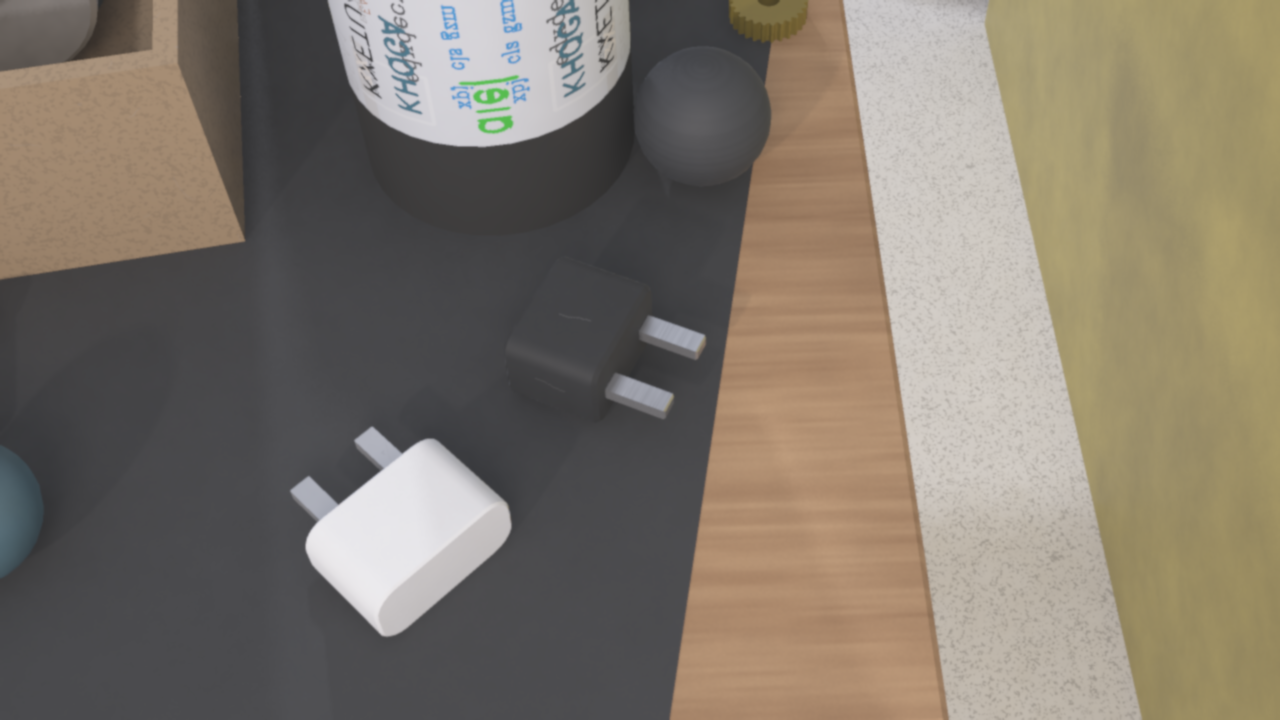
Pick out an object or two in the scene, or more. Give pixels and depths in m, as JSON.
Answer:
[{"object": "ball", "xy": [702, 116], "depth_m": 0.442}]

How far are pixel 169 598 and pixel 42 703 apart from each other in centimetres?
4.0

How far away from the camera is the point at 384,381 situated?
1.425ft

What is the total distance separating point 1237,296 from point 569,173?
56.3 centimetres

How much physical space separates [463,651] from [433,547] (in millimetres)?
29

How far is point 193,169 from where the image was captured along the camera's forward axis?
43.9 centimetres

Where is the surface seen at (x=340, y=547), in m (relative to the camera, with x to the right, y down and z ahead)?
(-0.076, 0.047, 0.377)

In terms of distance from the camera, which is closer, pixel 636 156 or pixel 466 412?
pixel 466 412

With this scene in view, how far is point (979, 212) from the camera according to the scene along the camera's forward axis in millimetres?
1367

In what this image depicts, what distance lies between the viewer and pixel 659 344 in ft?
1.393

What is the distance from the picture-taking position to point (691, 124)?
1.453ft

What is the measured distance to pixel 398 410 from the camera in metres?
0.428

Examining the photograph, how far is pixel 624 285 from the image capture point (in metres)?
0.420

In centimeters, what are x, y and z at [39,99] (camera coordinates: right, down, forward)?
(-16.4, -7.1, 40.8)

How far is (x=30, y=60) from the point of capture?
19.57 inches

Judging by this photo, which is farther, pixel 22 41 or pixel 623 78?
pixel 22 41

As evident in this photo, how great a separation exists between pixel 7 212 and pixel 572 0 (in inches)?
7.10
